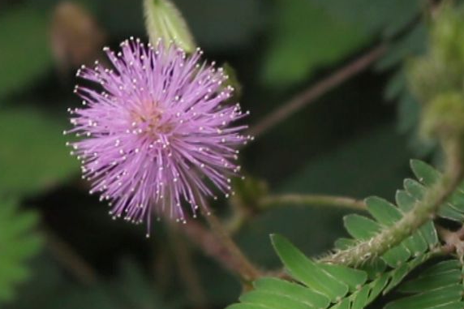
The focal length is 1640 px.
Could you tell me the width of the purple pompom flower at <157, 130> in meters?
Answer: 0.020 m
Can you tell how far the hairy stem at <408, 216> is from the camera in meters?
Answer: 0.161 m
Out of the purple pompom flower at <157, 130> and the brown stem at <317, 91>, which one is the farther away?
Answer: The brown stem
